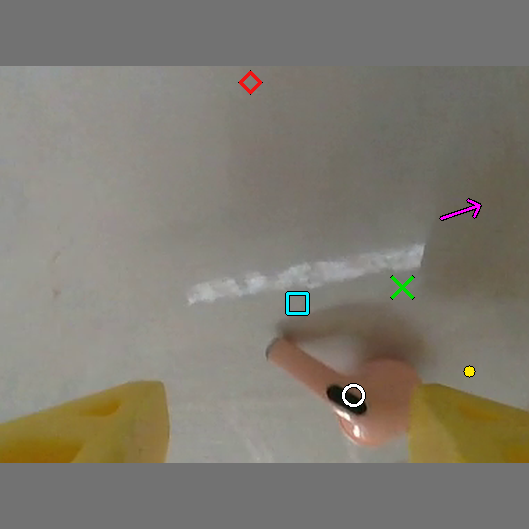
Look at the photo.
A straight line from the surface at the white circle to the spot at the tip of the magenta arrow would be 1.7 inches long.
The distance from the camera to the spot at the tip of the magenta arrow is 3.5 inches.
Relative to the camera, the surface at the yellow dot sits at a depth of 4.4 inches.
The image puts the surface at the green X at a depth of 4.1 inches.
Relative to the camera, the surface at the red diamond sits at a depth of 3.4 inches.
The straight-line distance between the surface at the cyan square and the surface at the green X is 0.9 inches.
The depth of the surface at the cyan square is 4.5 inches.
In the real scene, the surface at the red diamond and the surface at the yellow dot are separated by 2.8 inches, point to point.
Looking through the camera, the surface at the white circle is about 4.2 inches away.
